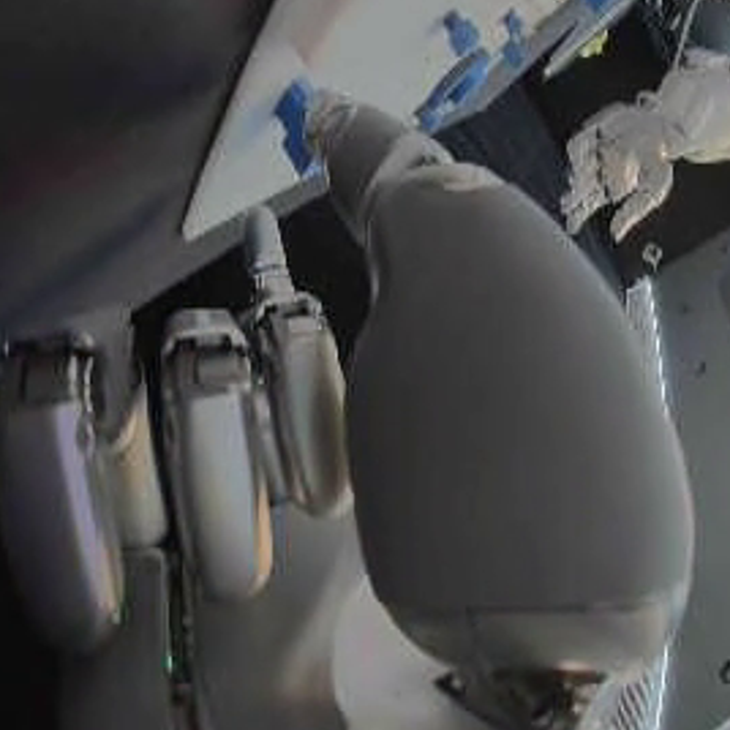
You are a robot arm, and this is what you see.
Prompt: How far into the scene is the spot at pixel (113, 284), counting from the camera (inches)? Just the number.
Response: 6.4

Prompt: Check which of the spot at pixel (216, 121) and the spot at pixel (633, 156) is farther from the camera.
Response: spot at pixel (633, 156)

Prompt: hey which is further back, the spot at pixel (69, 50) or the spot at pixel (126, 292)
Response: spot at pixel (126, 292)

